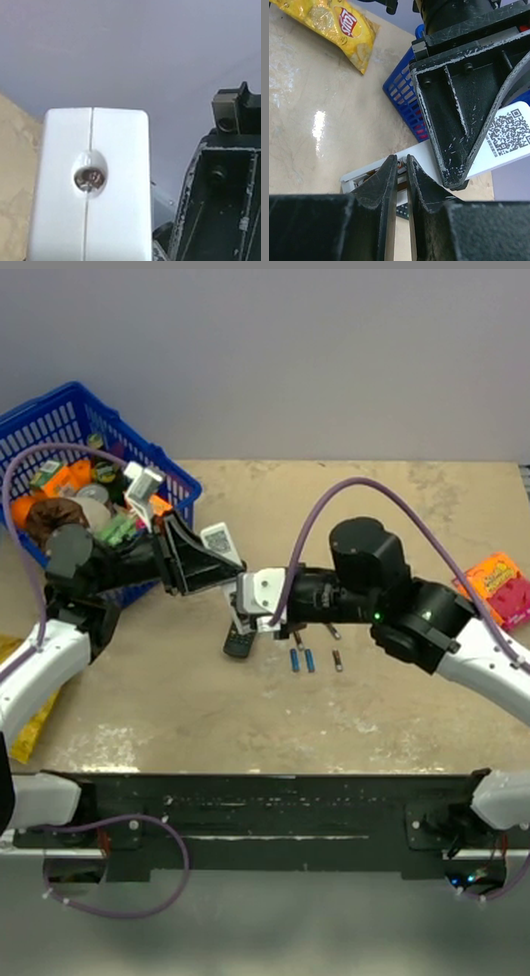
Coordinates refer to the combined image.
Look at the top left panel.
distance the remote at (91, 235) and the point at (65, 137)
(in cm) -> 1.9
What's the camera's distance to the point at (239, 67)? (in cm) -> 78.9
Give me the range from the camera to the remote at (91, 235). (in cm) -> 7.6
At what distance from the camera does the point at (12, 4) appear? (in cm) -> 75.8
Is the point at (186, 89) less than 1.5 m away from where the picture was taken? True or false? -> True.
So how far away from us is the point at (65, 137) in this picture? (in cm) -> 8.6
